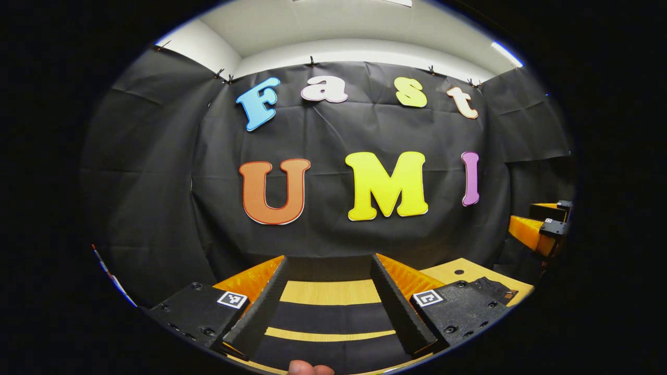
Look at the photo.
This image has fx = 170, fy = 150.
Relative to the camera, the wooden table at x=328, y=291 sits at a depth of 530 millimetres.
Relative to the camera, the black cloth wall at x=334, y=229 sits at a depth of 668 millimetres.
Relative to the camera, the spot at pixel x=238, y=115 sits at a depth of 668 millimetres.
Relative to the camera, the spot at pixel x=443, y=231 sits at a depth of 646 millimetres.
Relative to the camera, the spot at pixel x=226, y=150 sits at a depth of 657 millimetres.
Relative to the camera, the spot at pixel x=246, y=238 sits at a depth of 643 millimetres.
